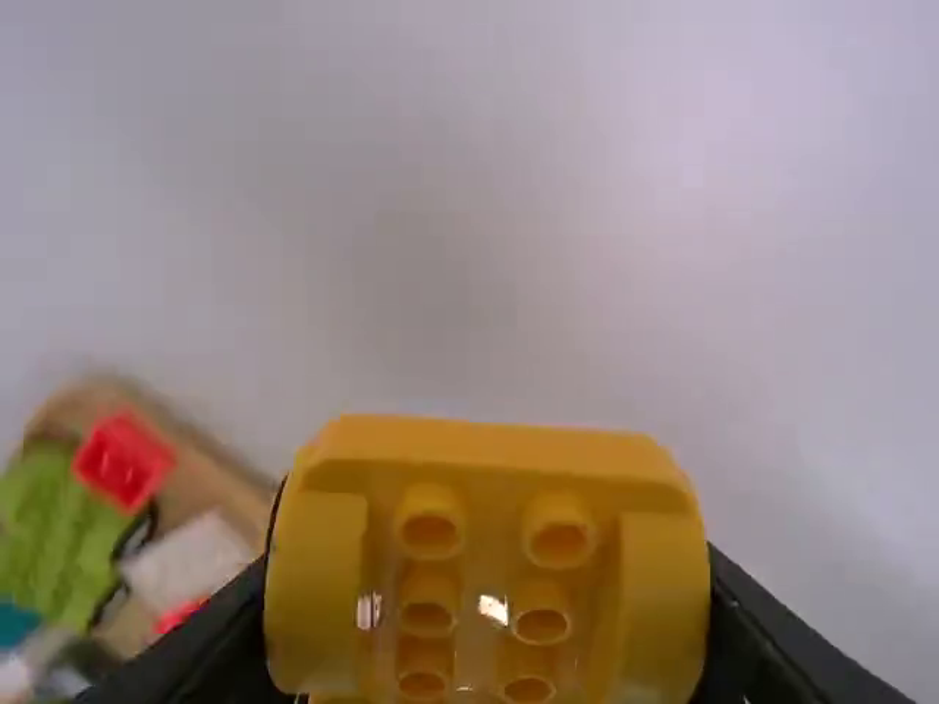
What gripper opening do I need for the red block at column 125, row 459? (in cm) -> 3.6 centimetres
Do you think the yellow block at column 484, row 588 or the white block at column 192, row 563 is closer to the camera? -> the yellow block
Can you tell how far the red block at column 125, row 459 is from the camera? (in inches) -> 9.4 inches
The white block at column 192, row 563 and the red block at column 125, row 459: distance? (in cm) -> 6.3 centimetres
